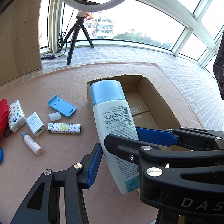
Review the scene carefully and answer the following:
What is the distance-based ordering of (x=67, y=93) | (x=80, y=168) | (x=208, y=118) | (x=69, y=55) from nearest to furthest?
(x=80, y=168)
(x=67, y=93)
(x=69, y=55)
(x=208, y=118)

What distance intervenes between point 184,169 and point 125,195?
0.661ft

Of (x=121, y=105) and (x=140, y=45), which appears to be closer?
(x=121, y=105)

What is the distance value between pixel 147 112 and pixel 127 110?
0.630 ft

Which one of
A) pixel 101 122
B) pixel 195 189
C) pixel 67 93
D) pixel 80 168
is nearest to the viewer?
pixel 195 189

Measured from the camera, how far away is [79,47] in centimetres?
44.0

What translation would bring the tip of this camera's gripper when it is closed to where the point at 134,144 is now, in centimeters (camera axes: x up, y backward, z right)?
(1.6, 4.9, 0.5)

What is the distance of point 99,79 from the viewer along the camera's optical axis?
0.239m

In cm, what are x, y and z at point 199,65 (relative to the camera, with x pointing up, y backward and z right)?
(66.1, -96.7, 114.9)

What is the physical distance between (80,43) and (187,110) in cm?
58.5

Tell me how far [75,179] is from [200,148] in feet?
0.397

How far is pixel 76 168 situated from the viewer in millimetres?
73

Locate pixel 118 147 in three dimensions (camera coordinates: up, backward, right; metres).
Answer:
(-0.028, -0.081, 0.005)

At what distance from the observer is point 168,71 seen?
1.618 ft

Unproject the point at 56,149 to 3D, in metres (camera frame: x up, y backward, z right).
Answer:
(-0.079, -0.198, -0.121)

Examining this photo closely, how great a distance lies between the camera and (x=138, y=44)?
57.7cm

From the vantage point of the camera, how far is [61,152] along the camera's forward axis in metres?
0.198

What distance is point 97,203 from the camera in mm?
153

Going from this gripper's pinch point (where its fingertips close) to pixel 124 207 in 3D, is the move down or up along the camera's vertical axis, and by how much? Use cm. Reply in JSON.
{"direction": "down", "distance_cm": 15.7}

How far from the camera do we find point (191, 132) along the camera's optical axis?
0.093 m

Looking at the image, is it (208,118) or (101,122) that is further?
(208,118)

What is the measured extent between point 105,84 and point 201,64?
62.83 inches

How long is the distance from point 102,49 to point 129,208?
609 mm

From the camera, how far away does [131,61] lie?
1.473 feet

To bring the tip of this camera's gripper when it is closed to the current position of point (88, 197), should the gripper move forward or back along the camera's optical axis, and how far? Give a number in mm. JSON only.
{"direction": "forward", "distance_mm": 30}

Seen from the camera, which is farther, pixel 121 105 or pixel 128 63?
pixel 128 63

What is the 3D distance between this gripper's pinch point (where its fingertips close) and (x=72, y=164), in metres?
0.132
